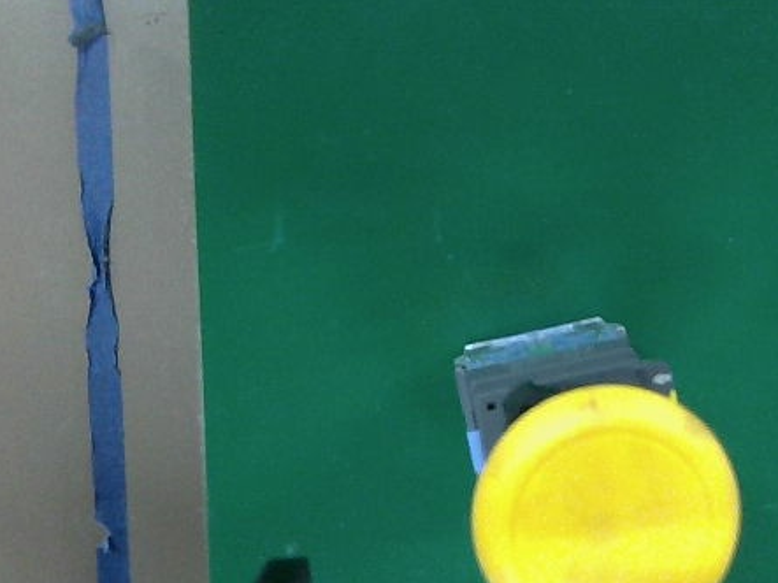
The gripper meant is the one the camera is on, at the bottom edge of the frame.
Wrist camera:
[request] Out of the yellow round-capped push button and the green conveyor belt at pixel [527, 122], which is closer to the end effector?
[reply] yellow round-capped push button
